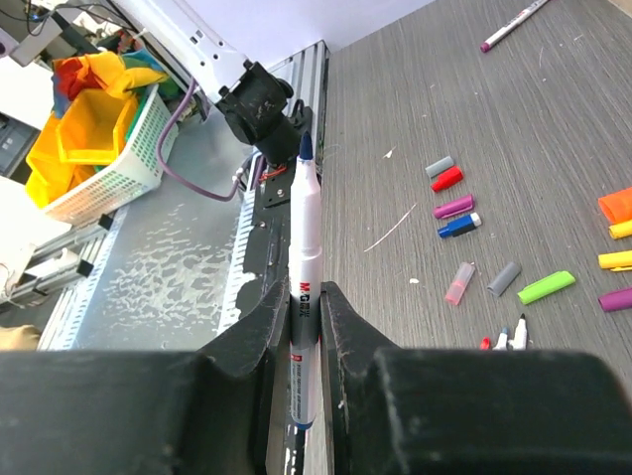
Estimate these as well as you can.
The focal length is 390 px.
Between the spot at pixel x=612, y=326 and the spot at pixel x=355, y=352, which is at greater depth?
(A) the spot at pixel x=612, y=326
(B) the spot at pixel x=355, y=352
(A)
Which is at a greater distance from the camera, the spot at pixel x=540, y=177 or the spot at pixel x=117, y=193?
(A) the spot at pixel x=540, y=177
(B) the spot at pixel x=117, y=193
(B)
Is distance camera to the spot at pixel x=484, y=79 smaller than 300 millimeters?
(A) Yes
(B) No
(B)
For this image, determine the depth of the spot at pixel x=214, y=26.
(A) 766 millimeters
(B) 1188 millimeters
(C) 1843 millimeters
(A)
